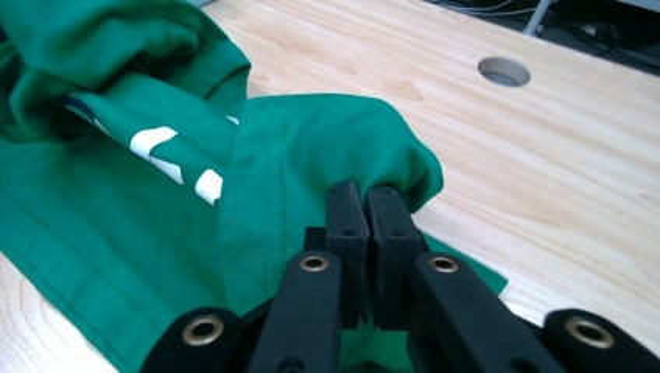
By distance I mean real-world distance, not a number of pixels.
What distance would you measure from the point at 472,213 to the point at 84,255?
241 mm

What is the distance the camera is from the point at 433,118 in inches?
11.02

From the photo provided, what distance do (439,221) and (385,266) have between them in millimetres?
155

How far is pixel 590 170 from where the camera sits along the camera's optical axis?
248 mm

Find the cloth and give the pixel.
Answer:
(351, 149)

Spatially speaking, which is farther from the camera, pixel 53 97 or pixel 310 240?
pixel 53 97

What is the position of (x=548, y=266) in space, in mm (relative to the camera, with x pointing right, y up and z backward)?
(132, -48, -201)

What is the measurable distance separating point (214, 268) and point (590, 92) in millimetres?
351

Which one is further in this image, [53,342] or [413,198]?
[53,342]

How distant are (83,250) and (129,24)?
132 millimetres

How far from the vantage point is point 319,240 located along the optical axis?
86mm

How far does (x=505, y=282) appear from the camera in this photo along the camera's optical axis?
0.628ft

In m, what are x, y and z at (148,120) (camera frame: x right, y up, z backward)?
(-0.084, 0.031, -0.157)

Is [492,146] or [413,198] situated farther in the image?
[492,146]

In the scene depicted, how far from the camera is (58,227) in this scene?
20.8 cm

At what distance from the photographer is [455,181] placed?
24.0 cm

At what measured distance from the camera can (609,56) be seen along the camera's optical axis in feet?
4.759

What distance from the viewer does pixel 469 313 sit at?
0.184 feet
